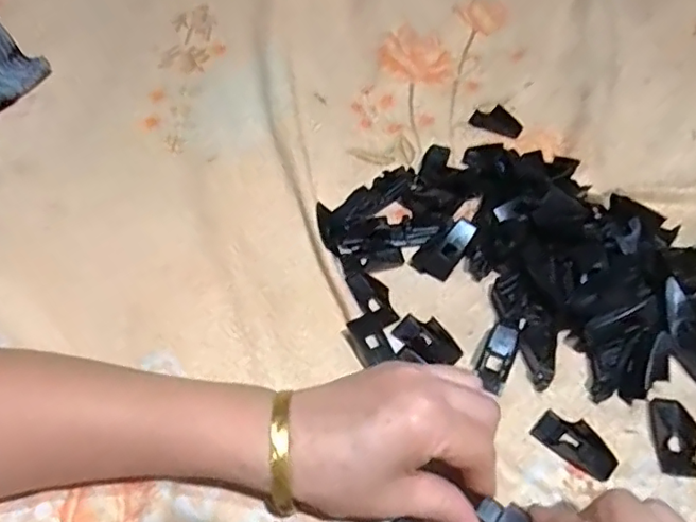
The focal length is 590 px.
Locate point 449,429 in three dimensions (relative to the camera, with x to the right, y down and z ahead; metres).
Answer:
(0.043, 0.073, 0.257)

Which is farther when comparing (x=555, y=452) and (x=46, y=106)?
(x=46, y=106)

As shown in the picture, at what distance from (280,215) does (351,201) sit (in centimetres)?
5.2

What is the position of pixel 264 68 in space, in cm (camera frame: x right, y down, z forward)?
(-7.4, -17.1, 52.1)

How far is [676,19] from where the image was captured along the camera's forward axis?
606 mm

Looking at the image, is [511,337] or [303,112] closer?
[511,337]

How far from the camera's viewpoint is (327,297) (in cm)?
38.2

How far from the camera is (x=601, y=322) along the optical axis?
1.125 ft

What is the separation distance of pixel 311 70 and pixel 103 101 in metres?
0.188

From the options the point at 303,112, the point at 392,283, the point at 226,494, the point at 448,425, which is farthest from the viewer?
the point at 303,112

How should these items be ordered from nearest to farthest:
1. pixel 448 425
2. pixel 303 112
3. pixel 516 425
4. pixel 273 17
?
pixel 448 425, pixel 516 425, pixel 303 112, pixel 273 17

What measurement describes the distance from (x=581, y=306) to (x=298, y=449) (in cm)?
18.9

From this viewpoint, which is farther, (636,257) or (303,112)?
(303,112)

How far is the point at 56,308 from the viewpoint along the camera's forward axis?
1.206 ft

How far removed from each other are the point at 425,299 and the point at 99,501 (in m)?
0.220

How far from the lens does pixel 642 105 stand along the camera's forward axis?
20.02 inches

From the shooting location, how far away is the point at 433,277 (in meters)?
0.395

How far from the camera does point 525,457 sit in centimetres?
32.1

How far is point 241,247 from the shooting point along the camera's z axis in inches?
15.69

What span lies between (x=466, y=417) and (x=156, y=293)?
20.9cm

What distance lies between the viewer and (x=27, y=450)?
261 millimetres

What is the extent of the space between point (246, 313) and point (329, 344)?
5.5cm

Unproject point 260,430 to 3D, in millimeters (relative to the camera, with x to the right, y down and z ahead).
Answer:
(-40, 77, 265)
